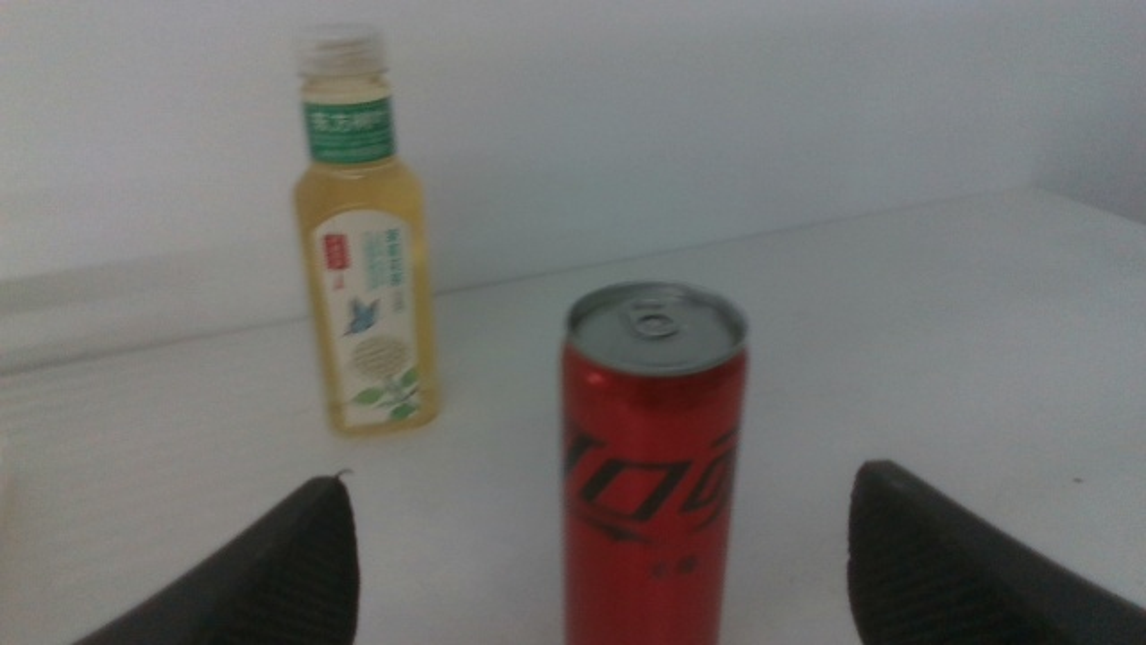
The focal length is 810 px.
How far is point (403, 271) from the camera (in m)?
0.407
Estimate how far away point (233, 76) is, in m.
0.484
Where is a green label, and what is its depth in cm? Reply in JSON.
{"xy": [348, 128], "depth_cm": 37.7}
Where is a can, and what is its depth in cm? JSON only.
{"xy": [654, 355], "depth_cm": 23.7}
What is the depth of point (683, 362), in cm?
23.2
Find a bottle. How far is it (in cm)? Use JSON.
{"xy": [355, 189], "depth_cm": 38.5}
